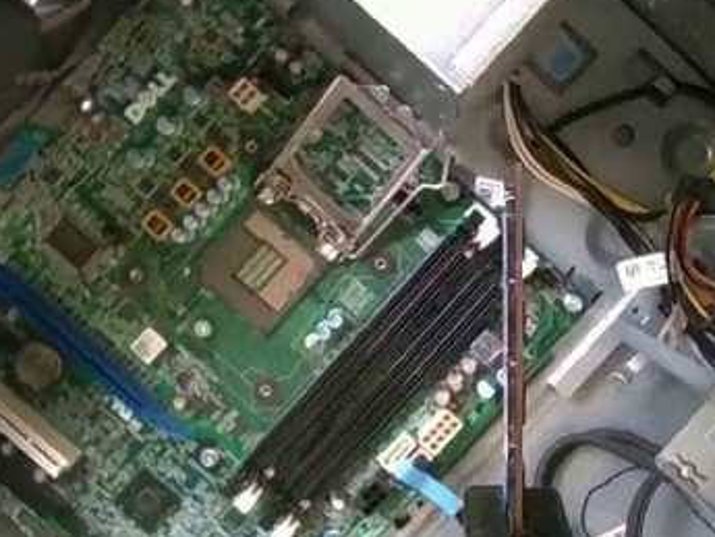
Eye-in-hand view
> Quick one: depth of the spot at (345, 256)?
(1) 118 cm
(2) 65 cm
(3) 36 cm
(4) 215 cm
(3) 36 cm
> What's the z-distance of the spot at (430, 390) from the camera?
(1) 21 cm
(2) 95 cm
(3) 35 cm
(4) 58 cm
(3) 35 cm
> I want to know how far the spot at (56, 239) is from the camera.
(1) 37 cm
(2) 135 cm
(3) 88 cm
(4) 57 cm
(1) 37 cm
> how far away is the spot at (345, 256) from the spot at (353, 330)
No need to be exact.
3 cm.
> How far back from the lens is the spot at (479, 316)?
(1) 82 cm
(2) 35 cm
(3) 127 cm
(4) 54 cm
(2) 35 cm
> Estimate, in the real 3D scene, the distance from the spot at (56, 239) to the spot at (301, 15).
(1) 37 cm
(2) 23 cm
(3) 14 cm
(3) 14 cm
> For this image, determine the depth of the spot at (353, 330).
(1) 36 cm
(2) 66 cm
(1) 36 cm
